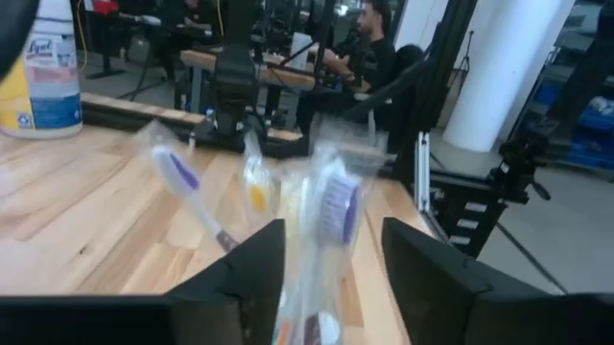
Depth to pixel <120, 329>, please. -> 3.5cm
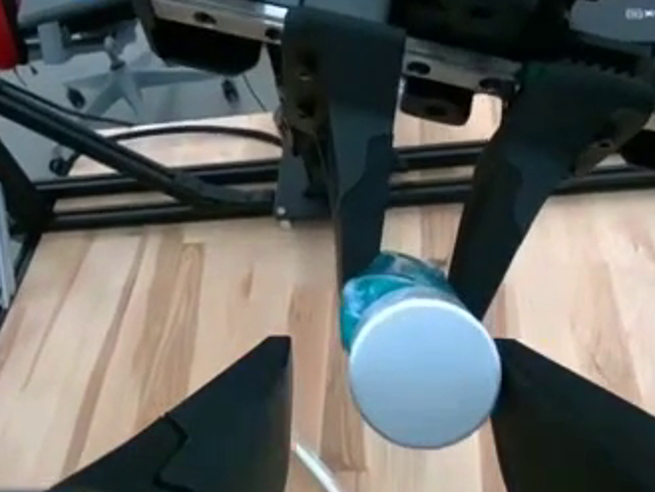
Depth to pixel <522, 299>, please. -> 60.2cm
